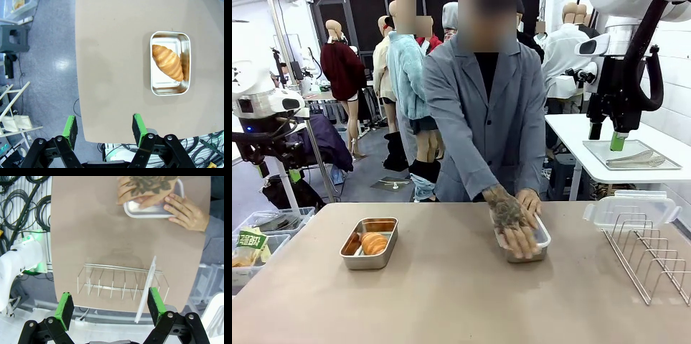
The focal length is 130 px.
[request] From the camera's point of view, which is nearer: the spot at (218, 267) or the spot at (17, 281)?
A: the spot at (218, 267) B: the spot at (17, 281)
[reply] A: the spot at (218, 267)
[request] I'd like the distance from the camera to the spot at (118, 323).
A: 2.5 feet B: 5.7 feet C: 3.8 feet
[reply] B: 5.7 feet
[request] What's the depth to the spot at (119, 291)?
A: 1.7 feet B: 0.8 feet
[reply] A: 1.7 feet
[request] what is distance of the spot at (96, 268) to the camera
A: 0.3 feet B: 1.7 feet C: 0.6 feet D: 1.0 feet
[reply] B: 1.7 feet
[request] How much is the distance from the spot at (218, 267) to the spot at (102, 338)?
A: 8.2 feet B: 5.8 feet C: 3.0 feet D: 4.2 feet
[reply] B: 5.8 feet
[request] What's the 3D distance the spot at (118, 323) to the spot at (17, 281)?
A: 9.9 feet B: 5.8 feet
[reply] B: 5.8 feet
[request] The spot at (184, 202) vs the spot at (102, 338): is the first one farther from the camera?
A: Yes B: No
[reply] B: No
